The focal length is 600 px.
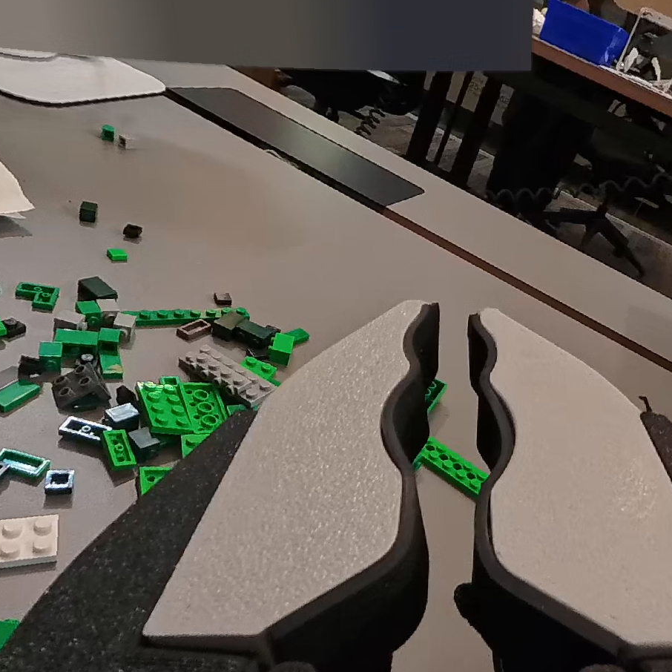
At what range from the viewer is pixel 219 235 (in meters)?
0.42

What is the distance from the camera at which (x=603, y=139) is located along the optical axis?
204.6 centimetres

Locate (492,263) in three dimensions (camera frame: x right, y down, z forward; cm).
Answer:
(14.3, -6.5, 51.3)

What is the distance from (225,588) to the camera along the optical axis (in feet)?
0.23

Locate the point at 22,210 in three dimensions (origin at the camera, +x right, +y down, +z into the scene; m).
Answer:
(-0.159, -0.066, 0.358)

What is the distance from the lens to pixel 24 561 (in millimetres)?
202

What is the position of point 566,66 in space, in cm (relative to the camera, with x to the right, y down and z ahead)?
(60.3, -69.9, 147.7)

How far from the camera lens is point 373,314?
0.39 metres

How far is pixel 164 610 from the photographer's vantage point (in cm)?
6.9

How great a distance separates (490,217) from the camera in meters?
0.61

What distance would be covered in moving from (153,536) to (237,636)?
19mm

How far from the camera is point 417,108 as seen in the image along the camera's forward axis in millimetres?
2126

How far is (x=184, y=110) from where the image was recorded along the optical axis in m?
0.60

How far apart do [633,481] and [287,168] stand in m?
0.51
